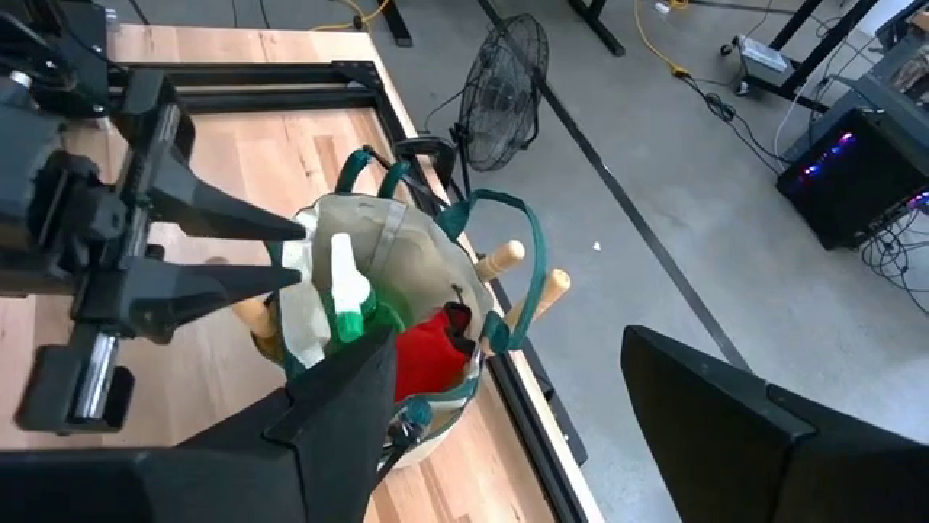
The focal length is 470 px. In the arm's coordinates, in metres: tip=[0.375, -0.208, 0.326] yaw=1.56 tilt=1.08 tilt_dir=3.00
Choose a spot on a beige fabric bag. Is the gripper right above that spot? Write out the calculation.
Beige fabric bag: at (394, 254)
Going straight down, the gripper lands: below the image
Gap right in the image ≈ -0.026 m
Gap up in the image ≈ 0.207 m
Image right, in the arm's axes = (cos(yaw), sin(yaw)) = (cos(1.56), sin(1.56)) = (0.011, 1.000)
Image up, in the arm's axes = (-sin(yaw), cos(yaw)) = (-1.000, 0.011)
Move = gap right × image right + gap up × image up = -0.026 × (0.011, 1.000) + 0.207 × (-1.000, 0.011) = (-0.207, -0.024) m
New position = tip + move = (0.375, -0.208) + (-0.207, -0.024) = (0.168, -0.232) m
Length of the move = √((-0.207)² + (-0.024)²) = 0.208 m
Lined up (within 0.02 m)? 0.208 ≥ 0.02, so no
